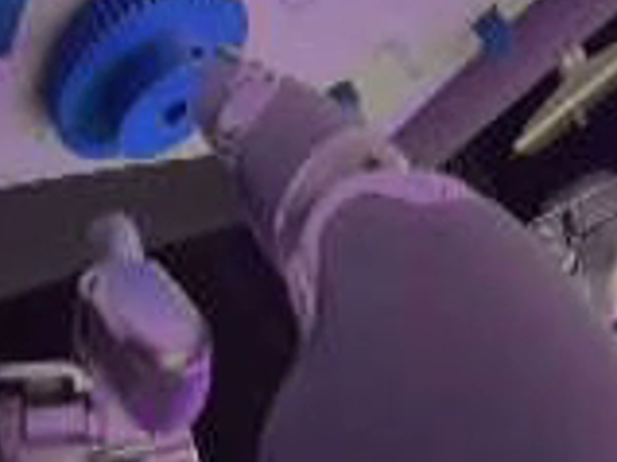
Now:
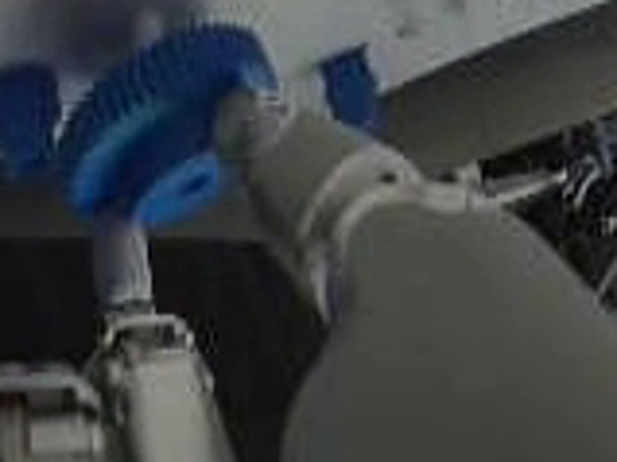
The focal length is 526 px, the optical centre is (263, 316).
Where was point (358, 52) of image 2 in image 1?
[495, 8]
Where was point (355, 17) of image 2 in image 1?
out of view
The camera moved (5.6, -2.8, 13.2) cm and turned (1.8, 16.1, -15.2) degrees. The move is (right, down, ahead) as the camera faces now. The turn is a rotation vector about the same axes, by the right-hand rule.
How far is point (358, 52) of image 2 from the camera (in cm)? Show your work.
Match in image 1: (495, 8)
Lens distortion: too large to triangulate
Depth ≈ 19.8 cm
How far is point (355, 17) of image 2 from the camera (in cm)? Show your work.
Match in image 1: out of view, so can't triangulate
Depth ≈ 17.5 cm
